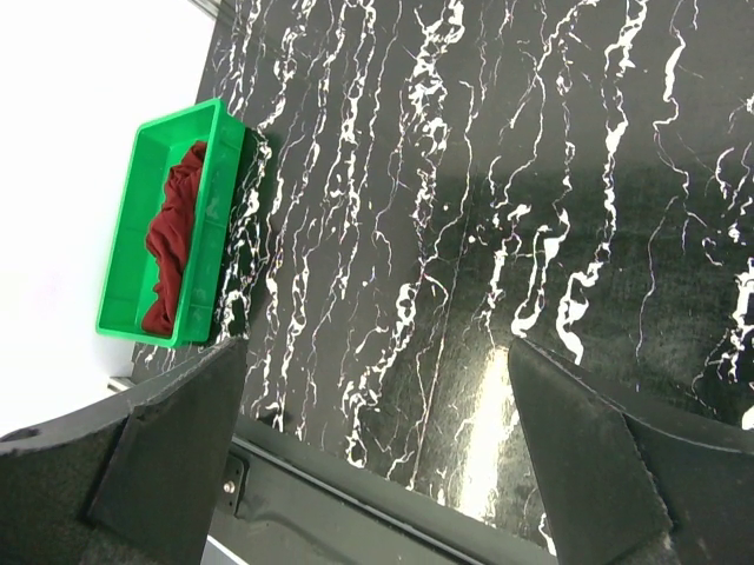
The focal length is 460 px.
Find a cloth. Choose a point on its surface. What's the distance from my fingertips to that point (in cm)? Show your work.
Where the fingertips would meet: at (376, 347), depth ≈ 14.9 cm
Cloth: at (169, 236), depth ≈ 61.1 cm
Ahead = object depth - fingertip depth = 61.1 - 14.9 = 46.2 cm
Right of the fingertips ≈ -28.1 cm
Down from the fingertips ≈ -8.8 cm
Total distance = √(ahead² + right² + down²) = √(46.2² + (-28.1)² + (-8.8)²) = 54.8 cm
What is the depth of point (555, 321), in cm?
40.4
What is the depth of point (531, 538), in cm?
38.2
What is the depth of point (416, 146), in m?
0.526
